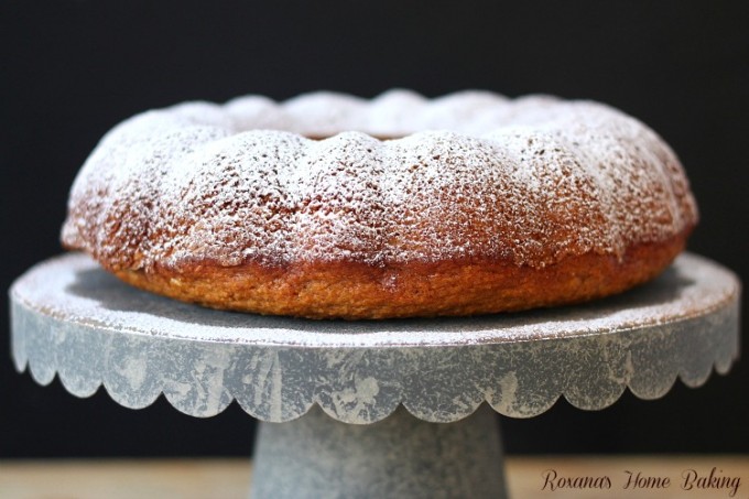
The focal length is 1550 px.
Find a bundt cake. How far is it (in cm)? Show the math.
Position in the image: (383, 205)
Edges: (71, 205), (692, 201)
Size in the image = √((692 − 71)² + (205 − 201)²) = 621 px
Real size ≈ 24.5 cm
Depth = focal length × real size ÷ size in the image = 1550 × 24.5 ÷ 621 = 61.2 cm
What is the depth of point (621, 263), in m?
0.630
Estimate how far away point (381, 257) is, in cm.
58.8
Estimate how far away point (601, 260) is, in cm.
61.9
